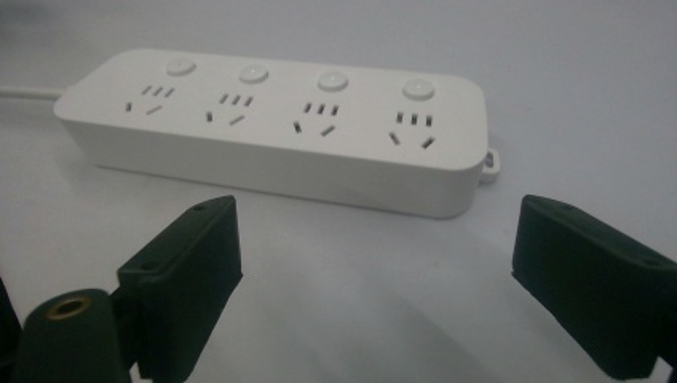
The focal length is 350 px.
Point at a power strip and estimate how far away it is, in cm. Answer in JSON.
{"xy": [344, 134], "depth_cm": 14.6}
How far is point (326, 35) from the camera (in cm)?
27.6
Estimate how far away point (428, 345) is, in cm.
12.2
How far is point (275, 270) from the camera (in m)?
0.14
